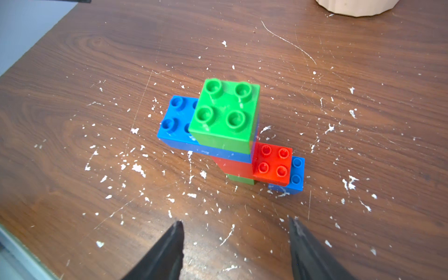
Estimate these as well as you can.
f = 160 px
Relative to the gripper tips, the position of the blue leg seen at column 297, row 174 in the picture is higher.
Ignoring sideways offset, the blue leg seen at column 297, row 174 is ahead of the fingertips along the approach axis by 61 mm.
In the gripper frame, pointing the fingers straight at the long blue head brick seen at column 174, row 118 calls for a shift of 38 mm left and 54 mm up.
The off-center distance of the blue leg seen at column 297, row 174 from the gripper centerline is 63 mm right.
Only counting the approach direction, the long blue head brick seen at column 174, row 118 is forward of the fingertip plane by 36 mm.
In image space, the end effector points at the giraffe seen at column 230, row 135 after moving up.
